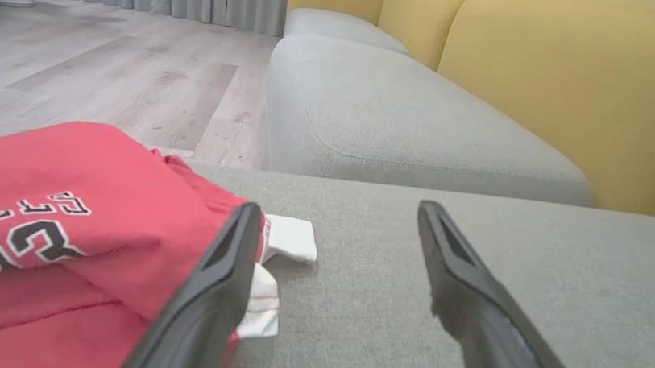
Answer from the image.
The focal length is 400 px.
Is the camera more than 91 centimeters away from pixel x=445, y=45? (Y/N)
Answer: Y.
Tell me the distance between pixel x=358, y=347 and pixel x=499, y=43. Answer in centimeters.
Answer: Estimated: 121.1 centimeters.
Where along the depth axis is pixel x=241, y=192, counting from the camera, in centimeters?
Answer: Depth: 35.9 centimeters.
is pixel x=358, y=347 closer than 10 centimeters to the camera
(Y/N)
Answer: N.
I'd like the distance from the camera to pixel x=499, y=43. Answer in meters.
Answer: Close to 1.185 meters.
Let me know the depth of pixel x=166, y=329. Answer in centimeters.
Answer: The camera is 7.0 centimeters from pixel x=166, y=329.
